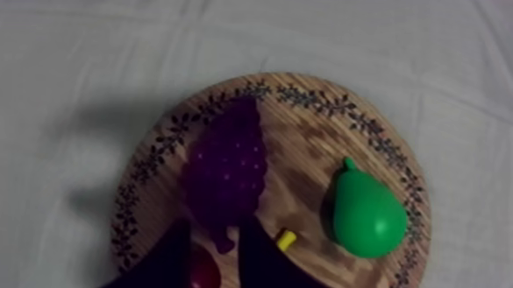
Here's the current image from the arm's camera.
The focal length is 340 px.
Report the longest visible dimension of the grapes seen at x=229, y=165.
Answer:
9.6 centimeters
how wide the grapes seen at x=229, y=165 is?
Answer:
6.4 centimeters
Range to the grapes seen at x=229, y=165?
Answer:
25.4 centimeters
